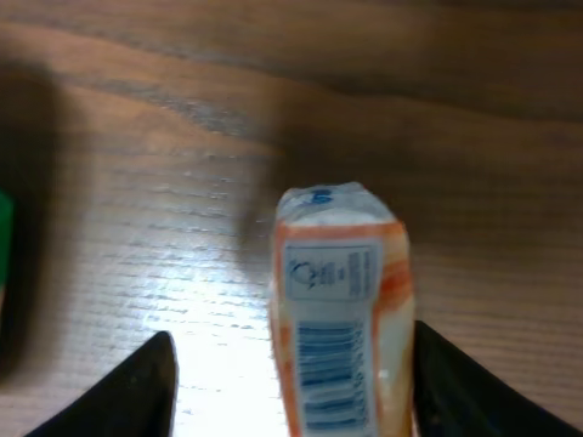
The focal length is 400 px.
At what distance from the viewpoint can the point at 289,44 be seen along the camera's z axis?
4.57 inches

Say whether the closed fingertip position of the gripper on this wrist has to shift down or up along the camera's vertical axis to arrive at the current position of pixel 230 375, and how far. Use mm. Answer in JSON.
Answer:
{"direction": "down", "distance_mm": 20}

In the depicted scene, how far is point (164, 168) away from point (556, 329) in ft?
0.452

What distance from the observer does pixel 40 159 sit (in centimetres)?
12.4

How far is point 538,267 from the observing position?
0.415 feet

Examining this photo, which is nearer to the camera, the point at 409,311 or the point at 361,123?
the point at 409,311

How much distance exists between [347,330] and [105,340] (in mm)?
101

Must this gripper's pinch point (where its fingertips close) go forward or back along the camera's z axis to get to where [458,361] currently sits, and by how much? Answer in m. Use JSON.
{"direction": "back", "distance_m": 0.020}

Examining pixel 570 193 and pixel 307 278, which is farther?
pixel 570 193

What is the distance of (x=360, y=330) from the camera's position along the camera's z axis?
7.3 cm

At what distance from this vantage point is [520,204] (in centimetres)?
12.3

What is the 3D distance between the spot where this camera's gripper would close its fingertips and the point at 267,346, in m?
0.041

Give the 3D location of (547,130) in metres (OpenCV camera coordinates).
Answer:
(0.076, -0.026, 0.119)

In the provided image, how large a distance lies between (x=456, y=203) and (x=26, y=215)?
0.139 m

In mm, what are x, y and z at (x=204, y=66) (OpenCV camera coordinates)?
(-26, -46, 118)

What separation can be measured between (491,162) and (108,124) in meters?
0.119

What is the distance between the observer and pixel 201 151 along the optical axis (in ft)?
0.402

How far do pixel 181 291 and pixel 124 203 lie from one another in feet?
0.114

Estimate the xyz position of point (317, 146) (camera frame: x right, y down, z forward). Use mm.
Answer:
(8, -22, 121)

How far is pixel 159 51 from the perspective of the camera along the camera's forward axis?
0.117 meters

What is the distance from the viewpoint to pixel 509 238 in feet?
0.410

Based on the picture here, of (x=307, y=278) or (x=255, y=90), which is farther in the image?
(x=255, y=90)

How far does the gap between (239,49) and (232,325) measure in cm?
8.9

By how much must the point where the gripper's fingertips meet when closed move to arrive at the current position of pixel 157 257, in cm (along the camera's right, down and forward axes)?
(-4.2, -2.1, 3.5)

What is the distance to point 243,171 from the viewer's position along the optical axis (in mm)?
123
